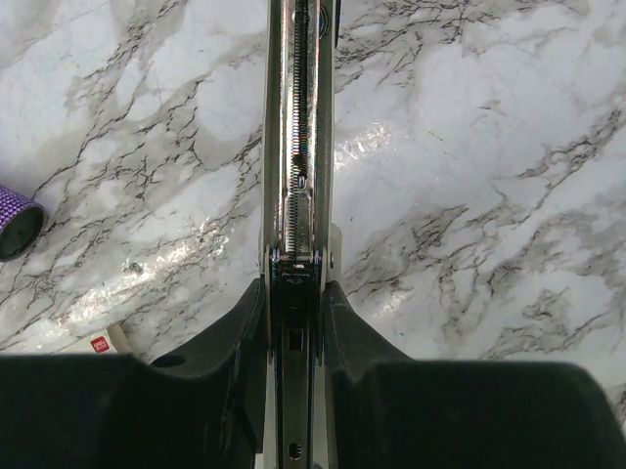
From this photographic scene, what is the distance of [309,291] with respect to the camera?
0.430 ft

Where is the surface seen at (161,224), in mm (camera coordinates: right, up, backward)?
(-92, 9, -229)

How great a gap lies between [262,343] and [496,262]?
188 mm

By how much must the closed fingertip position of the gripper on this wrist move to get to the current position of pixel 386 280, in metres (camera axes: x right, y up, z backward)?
(0.051, -0.008, -0.093)

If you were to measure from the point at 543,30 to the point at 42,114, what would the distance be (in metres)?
0.314

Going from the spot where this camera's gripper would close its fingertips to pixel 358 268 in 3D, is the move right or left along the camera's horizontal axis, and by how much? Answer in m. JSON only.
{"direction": "right", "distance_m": 0.033}

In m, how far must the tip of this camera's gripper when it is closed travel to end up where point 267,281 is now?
0.020

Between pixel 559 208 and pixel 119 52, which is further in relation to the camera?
pixel 559 208

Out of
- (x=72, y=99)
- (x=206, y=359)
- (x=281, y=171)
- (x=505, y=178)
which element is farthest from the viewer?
(x=505, y=178)

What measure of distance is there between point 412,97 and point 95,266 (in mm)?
219

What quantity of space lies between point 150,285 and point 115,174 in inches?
2.73

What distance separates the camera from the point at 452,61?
9.48 inches

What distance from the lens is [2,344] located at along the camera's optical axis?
0.224 meters

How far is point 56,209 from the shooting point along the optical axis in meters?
0.224

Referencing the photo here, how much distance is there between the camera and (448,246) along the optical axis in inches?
9.62

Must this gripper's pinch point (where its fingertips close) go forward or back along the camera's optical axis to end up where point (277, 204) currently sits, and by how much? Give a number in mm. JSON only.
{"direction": "back", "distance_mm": 20}

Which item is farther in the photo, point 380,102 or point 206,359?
point 380,102

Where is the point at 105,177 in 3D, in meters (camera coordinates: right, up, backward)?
(-0.125, 0.037, -0.226)

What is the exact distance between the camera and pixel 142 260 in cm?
22.9

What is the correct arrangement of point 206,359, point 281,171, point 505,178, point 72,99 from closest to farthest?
point 206,359 < point 281,171 < point 72,99 < point 505,178

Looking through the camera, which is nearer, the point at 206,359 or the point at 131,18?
the point at 206,359

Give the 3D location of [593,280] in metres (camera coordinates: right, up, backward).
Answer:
(0.186, -0.028, -0.253)

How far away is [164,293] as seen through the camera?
0.231 metres

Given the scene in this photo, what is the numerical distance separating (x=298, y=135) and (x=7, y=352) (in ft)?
0.744

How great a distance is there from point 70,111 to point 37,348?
0.465 ft

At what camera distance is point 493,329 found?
0.249 m

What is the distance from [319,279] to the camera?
130 millimetres
